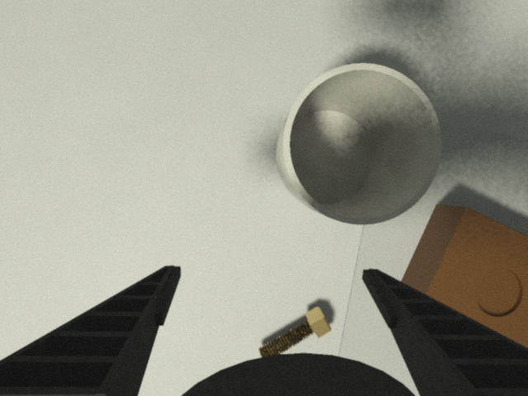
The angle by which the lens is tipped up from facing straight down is 3°.
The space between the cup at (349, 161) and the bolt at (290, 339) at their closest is 7.0 cm.
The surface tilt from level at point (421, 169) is 90°.
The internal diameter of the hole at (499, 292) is 3.3 cm.
